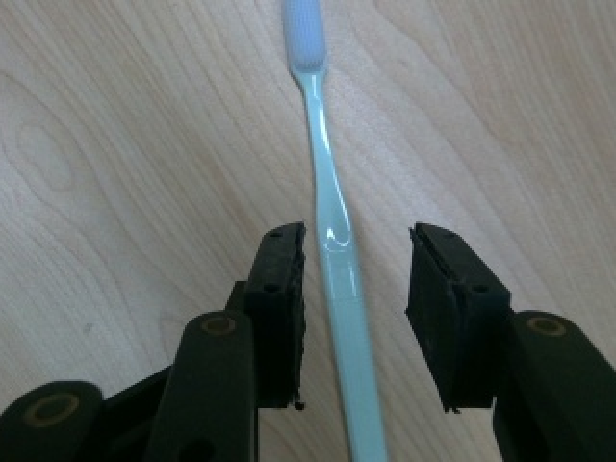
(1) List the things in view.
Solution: A toothbrush, a wood-grain surface and two black gripper jaws.
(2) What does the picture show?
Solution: A light blue toothbrush lies on a pale wood-grain surface between the two black jaws of a gripper.
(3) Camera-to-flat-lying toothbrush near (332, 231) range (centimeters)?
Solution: 14.4 cm
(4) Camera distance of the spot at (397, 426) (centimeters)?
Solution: 15.5 cm
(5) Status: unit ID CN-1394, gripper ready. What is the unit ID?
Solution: CN-1394
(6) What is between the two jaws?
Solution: A light blue toothbrush
